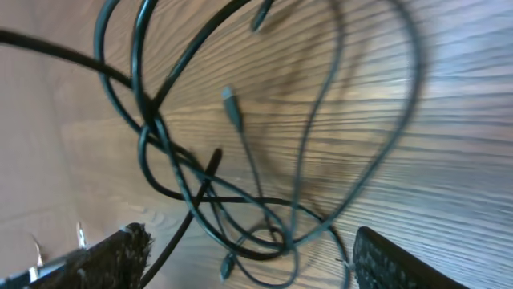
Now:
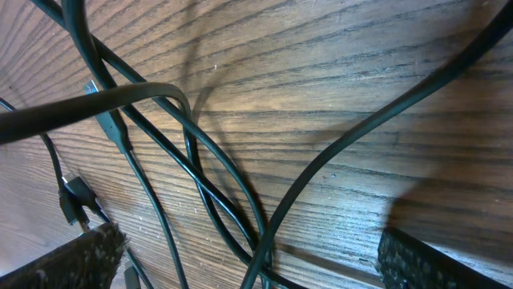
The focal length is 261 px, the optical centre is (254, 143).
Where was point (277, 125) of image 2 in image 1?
[347, 108]
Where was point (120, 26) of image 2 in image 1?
[252, 52]
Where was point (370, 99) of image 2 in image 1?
[401, 92]
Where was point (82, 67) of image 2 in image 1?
[217, 76]
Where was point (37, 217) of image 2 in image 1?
[143, 188]
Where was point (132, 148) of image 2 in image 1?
[243, 128]
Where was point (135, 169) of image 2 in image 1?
[243, 142]
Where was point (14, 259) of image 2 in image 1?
[107, 228]
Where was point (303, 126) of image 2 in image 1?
[362, 108]
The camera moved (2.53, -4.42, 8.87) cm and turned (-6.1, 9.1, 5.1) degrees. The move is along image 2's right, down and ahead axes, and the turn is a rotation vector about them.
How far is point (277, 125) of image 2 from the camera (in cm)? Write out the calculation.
Same point in image 1: (347, 108)
Lens distortion: small
With the camera's turn undone = (347, 108) rotated by (6.1, -9.1, -5.1) degrees = (299, 75)
Shift in y = 75 - 125 = -50 px
Pixels from centre = 75 - 143 = -68 px
Depth = (focal length * move down - pixels from centre * move ahead) / shift = (261 * (-4.42) - (-68) * 8.87) / (-50) = (-1153.62 - (-603.16)) / (-50) = -550.46 / (-50) = 11.0 cm
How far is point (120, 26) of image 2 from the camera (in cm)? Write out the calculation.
Same point in image 1: (252, 52)
Lens distortion: small
With the camera's turn undone = (252, 52) rotated by (6.1, -9.1, -5.1) degrees = (199, 20)
Shift in x = 199 - 120 = 79 px
Pixels from centre = 199 - 254 = -55 px
Depth = (focal length * move right - pixels from centre * move ahead) / shift = (261 * 2.53 - (-55) * 8.87) / 79 = (660.33 - (-487.85)) / 79 = 1148.18 / 79 = 14.5 cm
